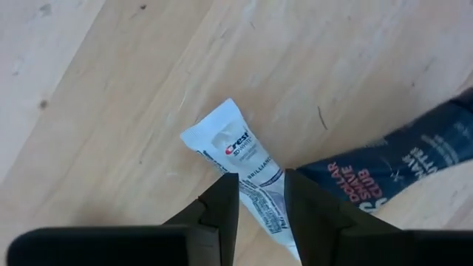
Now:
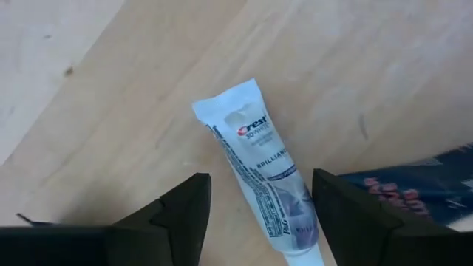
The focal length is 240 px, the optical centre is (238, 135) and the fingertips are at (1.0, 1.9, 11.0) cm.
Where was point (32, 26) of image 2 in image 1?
out of view
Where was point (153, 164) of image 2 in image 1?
[139, 178]
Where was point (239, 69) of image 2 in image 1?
[204, 83]
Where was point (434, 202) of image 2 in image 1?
[382, 178]
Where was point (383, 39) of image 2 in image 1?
[328, 40]
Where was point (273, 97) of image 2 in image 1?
[241, 102]
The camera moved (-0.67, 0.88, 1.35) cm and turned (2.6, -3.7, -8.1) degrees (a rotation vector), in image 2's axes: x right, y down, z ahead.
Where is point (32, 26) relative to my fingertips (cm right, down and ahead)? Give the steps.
In image 1: out of view, so can't triangulate
Estimated depth ~ 13.0 cm
Right of the camera ~ -11.3 cm
Down from the camera ~ -6.0 cm
Offset = (right, down, depth) - fingertips = (-11.3, -6.0, 13.0) - (1.0, 1.9, 11.0) = (-12.3, -7.9, 2.0) cm
If I closed now, would that point be between the fingertips? no
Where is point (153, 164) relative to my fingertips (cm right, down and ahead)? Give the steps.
In image 1: (139, 178)
Lens distortion: small
Corrected for the turn = (139, 178) rotated by (-2.6, 3.7, 8.1) degrees = (150, 175)
Shift in y = 175 - 164 = 11 px
Pixels from centre = 175 - 135 = 40 px
Depth = (focal length * move down - pixels from centre * move ahead) / shift = (240 * 0.88 - 40 * 1.35) / 11 = (211.2 - 54) / 11 = 157.2 / 11 = 14.3 cm
Right of the camera = (x - centre x) * depth / focal length = (153 - 238) * 14.3 / 240 = -5.1 cm
Down from the camera = (y - centre y) * depth / focal length = (164 - 135) * 14.3 / 240 = 1.7 cm
Offset = (right, down, depth) - fingertips = (-5.1, 1.7, 14.3) - (1.0, 1.9, 11.0) = (-6.1, -0.2, 3.3) cm
If I closed now, would that point be between the fingertips? no
